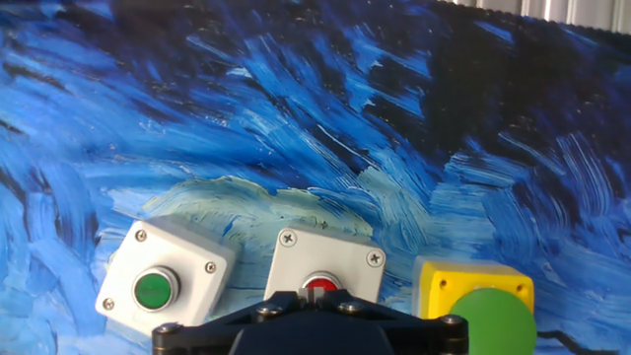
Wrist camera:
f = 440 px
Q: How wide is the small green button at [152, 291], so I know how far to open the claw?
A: 2.3 centimeters
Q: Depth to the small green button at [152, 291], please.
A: 28.7 centimeters
